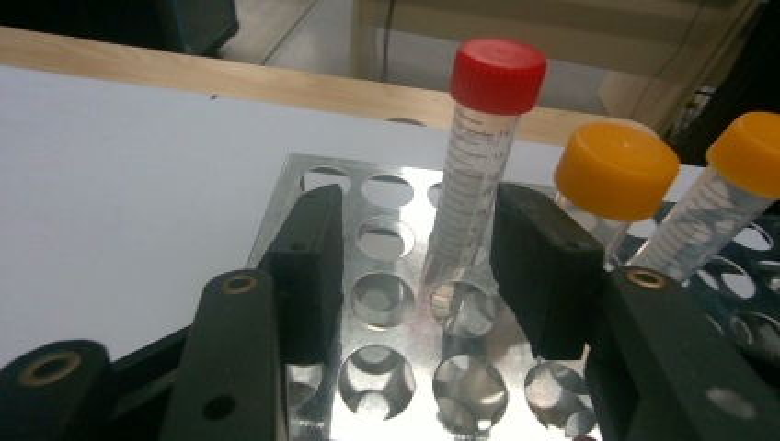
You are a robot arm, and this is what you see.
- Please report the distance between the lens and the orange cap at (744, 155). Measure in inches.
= 4
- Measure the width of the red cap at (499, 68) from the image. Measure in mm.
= 20
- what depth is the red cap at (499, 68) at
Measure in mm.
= 86
